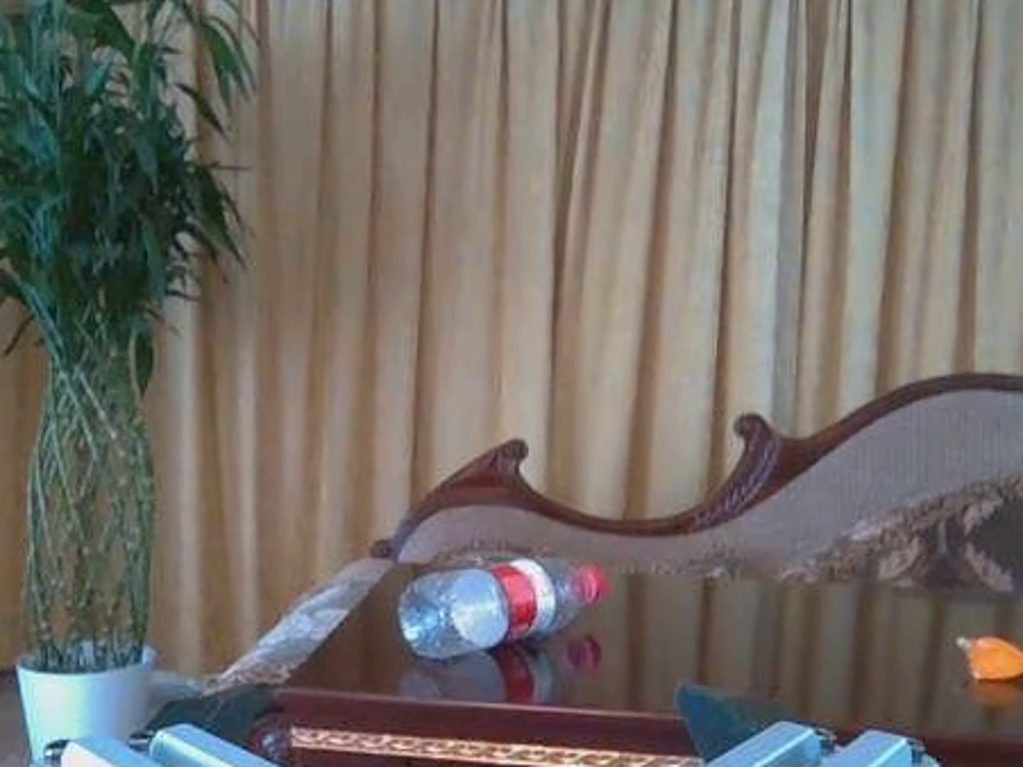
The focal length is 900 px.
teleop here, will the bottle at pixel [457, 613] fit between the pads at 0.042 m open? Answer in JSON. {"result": false}
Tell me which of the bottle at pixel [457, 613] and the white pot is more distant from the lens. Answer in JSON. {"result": "white pot"}
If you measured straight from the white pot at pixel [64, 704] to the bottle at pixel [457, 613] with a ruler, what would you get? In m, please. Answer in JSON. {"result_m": 1.71}
